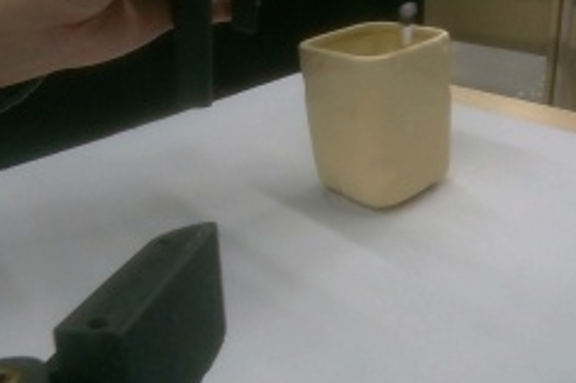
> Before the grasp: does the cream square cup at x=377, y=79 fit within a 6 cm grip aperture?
Nope
